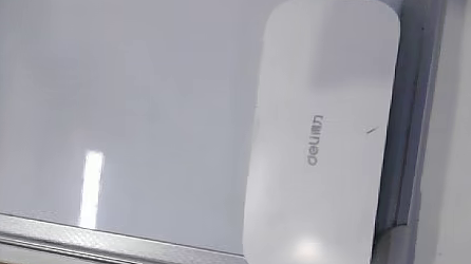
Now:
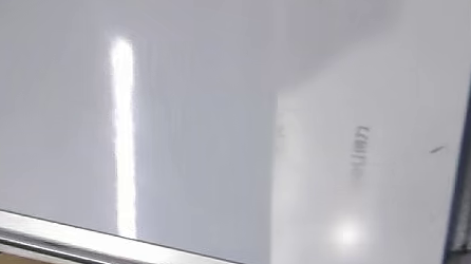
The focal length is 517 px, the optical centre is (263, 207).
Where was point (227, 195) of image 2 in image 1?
[206, 191]
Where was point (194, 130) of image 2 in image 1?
[182, 137]
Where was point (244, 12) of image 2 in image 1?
[228, 47]
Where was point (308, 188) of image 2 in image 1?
[275, 165]
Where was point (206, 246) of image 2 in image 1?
[184, 237]
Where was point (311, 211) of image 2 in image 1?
[276, 184]
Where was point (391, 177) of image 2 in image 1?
[338, 153]
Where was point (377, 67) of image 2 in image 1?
[327, 73]
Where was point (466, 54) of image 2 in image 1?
[388, 64]
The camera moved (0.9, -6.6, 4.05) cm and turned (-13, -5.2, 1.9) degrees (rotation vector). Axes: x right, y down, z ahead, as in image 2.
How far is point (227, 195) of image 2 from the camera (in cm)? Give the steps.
In image 1: (206, 191)
Lens distortion: small
Without the rotation = (206, 191) rotated by (13, 5.2, -1.9) degrees = (250, 72)
Shift in y = 72 - 195 = -123 px
Pixels from centre = 72 - 207 = -135 px
Depth = (focal length * move down - pixels from centre * move ahead) / shift = (517 * (-6.6) - (-135) * 4.05) / (-123) = (-3412.2 - (-546.75)) / (-123) = -2865.45 / (-123) = 23.3 cm
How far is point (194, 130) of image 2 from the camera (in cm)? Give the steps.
In image 1: (182, 137)
Lens distortion: small
Without the rotation = (182, 137) rotated by (13, 5.2, -1.9) degrees = (222, 15)
Shift in y = 15 - 130 = -115 px
Pixels from centre = 15 - 207 = -192 px
Depth = (focal length * move down - pixels from centre * move ahead) / shift = (517 * (-6.6) - (-192) * 4.05) / (-115) = (-3412.2 - (-777.6)) / (-115) = -2634.6 / (-115) = 22.9 cm
